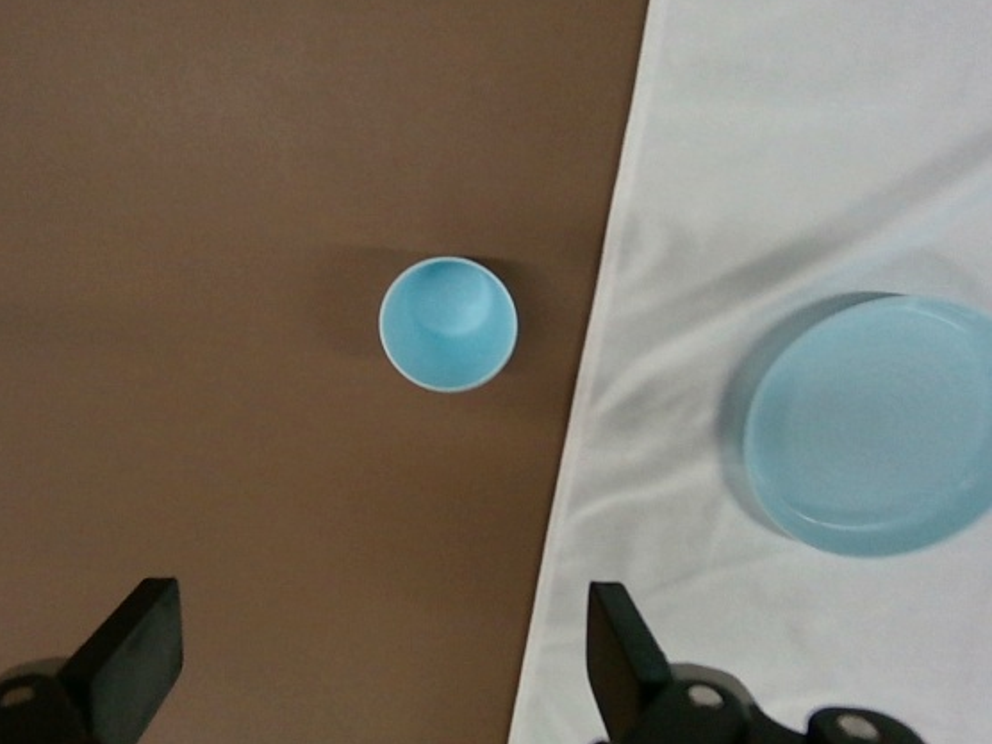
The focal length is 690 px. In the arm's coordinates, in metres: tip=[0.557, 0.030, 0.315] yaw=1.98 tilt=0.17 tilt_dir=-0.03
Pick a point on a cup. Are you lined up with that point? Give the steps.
Cup: pixel (446, 323)
Spot straight below the gripper: (443, 346)
Gap right in the picture ≈ 0.002 m
Gap up in the picture ≈ 0.013 m
Picture right, in the arm's axes = (cos(yaw), sin(yaw)) = (cos(1.98), sin(1.98)) = (-0.398, 0.917)
Picture up, in the arm's axes = (-sin(yaw), cos(yaw)) = (-0.917, -0.398)
Move = gap right × picture right + gap up × picture up = 0.002 × (-0.398, 0.917) + 0.013 × (-0.917, -0.398) = (-0.013, -0.003) m
New position = tip + move = (0.557, 0.030) + (-0.013, -0.003) = (0.544, 0.027) m
Length of the move = √((-0.013)² + (-0.003)²) = 0.013 m
Lined up (within 0.02 m)? 0.013 < 0.02, so yes
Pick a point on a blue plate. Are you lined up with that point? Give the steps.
Blue plate: pixel (869, 425)
Spot straight below the gripper: (443, 346)
Gap right in the picture ≈ 0.288 m
Gap up in the picture ≈ -0.059 m
Picture right, in the arm's axes = (cos(yaw), sin(yaw)) = (cos(1.98), sin(1.98)) = (-0.398, 0.917)
Picture up, in the arm's axes = (-sin(yaw), cos(yaw)) = (-0.917, -0.398)
Move = gap right × picture right + gap up × picture up = 0.288 × (-0.398, 0.917) + (-0.059) × (-0.917, -0.398) = (-0.061, 0.288) m
New position = tip + move = (0.557, 0.030) + (-0.061, 0.288) = (0.496, 0.318) m
Length of the move = √((-0.061)² + 0.288²) = 0.294 m
Lined up (within 0.02 m)? 0.294 ≥ 0.02, so no
